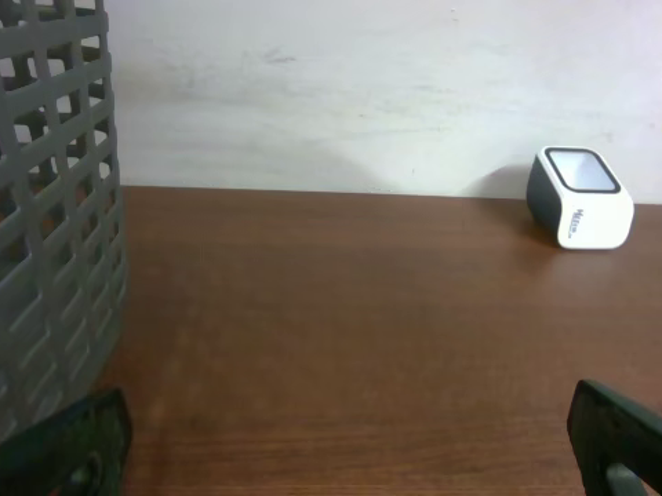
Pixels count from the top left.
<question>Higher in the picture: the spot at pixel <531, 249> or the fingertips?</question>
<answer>In the picture, the spot at pixel <531, 249> appears higher than the fingertips.</answer>
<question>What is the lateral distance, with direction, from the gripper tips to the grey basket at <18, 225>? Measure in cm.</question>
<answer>My estimate is 14.0 cm left.</answer>
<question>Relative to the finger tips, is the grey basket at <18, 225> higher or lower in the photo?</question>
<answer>In the photo, the grey basket at <18, 225> appears higher than the finger tips.</answer>
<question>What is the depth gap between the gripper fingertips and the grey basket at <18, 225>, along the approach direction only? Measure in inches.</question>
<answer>About 4.0 in, forward only.</answer>
